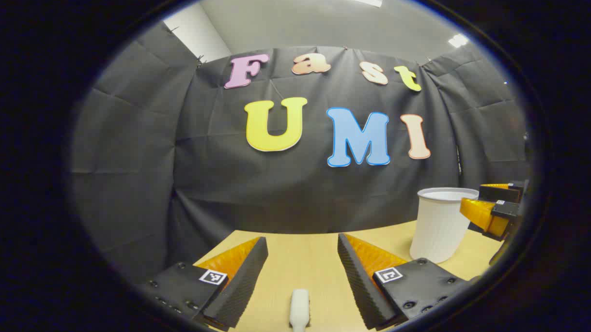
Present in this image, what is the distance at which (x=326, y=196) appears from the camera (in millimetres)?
688

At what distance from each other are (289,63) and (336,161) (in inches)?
29.45

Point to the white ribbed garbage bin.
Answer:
[440, 224]

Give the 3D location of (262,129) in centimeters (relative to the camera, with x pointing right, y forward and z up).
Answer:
(-16.3, 73.1, 20.6)

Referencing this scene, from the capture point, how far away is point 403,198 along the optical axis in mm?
667

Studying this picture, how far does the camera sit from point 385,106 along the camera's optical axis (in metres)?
0.71

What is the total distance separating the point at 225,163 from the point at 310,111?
52.5cm

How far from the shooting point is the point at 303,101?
0.73 metres

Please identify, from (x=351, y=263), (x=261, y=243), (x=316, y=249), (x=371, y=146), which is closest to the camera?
(x=351, y=263)

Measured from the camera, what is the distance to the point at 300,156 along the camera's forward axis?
2.314ft

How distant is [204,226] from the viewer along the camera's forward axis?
711mm

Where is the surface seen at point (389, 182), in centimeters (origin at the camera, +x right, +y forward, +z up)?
(48.1, 67.6, -9.8)

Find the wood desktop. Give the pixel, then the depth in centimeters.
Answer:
(310, 254), 46.6 centimeters

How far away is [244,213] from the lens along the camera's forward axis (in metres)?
0.70

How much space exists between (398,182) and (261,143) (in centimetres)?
74.3

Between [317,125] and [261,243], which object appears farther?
[317,125]

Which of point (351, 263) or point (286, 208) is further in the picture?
point (286, 208)

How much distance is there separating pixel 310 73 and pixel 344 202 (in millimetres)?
832

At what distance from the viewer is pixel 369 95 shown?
2.370 ft
